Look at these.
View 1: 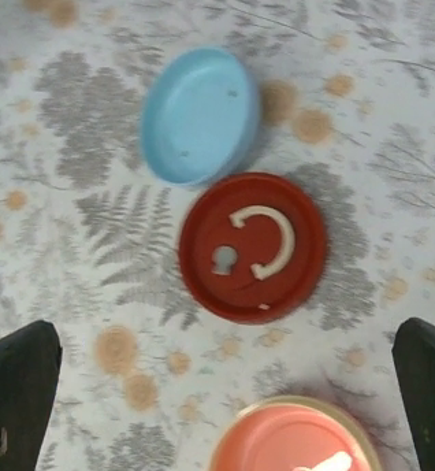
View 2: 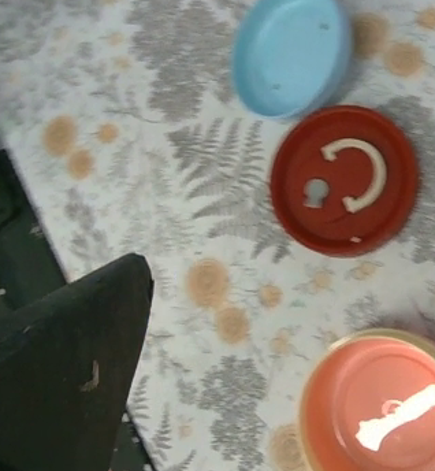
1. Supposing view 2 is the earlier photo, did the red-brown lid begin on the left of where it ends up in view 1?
No
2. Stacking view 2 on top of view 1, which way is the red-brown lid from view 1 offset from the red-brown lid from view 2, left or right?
Left
